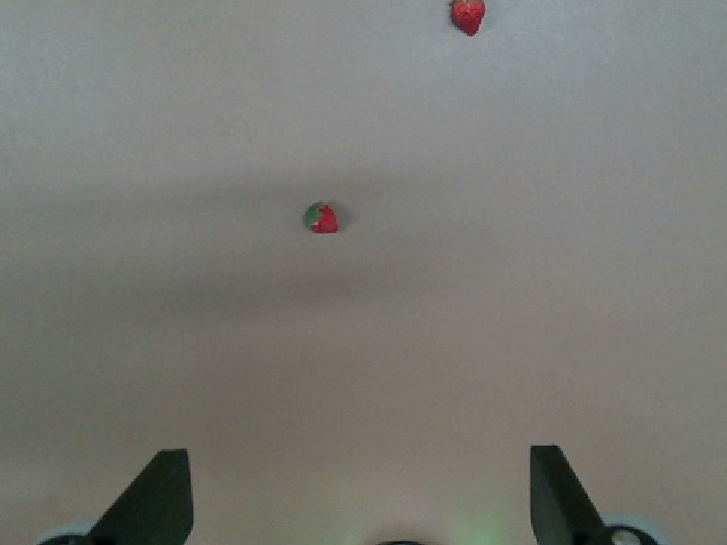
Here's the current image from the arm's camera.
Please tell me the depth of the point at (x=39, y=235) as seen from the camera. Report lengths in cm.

Approximately 66.7 cm.

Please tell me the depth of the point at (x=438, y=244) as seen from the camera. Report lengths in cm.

Approximately 63.3 cm.

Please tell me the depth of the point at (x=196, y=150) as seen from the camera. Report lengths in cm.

Approximately 62.5 cm.

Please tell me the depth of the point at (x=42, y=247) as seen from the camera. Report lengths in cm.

Approximately 67.0 cm.

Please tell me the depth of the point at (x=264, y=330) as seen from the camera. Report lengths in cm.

Approximately 68.0 cm.

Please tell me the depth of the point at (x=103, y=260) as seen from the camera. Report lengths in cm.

Approximately 67.0 cm.

